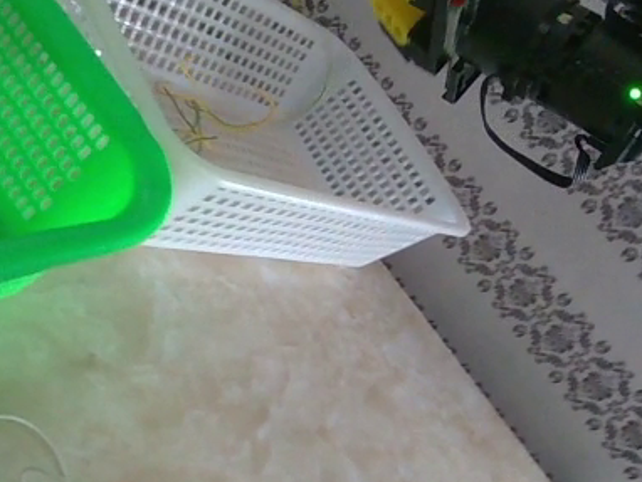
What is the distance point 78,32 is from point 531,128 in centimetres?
46.3

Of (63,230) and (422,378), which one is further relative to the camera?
(422,378)

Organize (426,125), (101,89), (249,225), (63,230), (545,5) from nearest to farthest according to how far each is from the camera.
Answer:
1. (63,230)
2. (101,89)
3. (545,5)
4. (249,225)
5. (426,125)

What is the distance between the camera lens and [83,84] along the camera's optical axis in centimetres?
34.4

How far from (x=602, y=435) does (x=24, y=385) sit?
1.872ft

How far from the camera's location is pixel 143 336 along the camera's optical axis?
0.384 metres

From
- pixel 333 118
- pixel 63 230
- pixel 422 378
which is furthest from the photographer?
pixel 333 118

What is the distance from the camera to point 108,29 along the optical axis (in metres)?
0.369

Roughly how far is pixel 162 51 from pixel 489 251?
1.251ft

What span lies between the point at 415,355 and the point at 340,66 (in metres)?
0.301

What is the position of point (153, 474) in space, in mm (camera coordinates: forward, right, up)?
(326, -85, -118)

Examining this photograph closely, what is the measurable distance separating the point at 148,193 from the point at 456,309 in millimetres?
481

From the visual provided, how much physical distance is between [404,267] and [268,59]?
10.67 inches

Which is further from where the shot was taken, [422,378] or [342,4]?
[342,4]

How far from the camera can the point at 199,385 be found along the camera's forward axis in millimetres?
389

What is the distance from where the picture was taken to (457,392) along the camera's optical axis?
23.87 inches

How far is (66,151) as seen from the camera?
34.7 centimetres

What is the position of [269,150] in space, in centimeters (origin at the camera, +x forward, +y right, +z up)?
(64.4, -5.0, 8.7)

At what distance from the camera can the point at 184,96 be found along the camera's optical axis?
589 millimetres

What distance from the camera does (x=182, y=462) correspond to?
344mm

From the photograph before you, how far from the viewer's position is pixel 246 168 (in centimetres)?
58.5

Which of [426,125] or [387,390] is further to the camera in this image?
[426,125]

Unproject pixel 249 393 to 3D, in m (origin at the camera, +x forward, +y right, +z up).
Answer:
(0.414, -0.045, -0.097)
